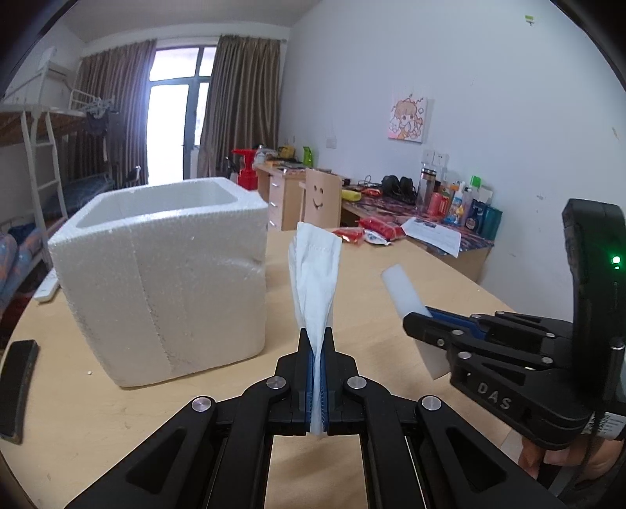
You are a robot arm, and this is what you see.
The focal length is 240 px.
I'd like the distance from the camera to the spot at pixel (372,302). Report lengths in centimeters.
35.8 centimeters
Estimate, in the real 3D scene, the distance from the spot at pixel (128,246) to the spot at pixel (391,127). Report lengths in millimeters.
1619 millimeters
